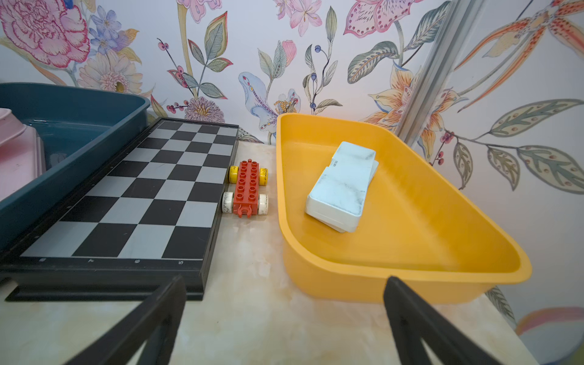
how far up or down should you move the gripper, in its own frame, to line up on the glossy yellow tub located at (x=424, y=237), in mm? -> Down 119 mm.
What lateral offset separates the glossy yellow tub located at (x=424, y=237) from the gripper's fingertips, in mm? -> Right 200 mm.
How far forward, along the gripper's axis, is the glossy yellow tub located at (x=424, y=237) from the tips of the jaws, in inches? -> Approx. 6.5 in.
